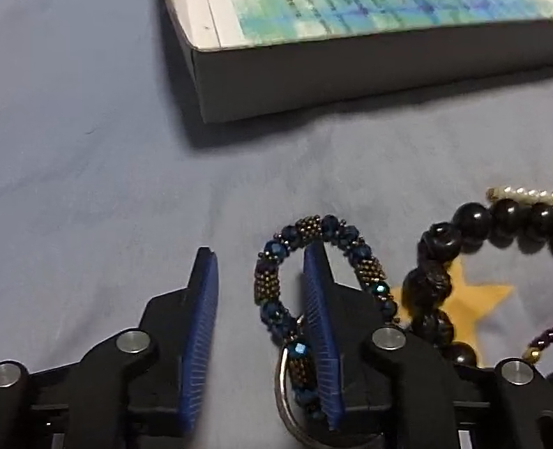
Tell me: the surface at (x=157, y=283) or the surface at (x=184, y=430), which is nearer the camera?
the surface at (x=184, y=430)
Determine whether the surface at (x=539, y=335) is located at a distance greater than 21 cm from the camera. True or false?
false
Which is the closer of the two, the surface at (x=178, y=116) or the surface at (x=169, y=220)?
the surface at (x=169, y=220)
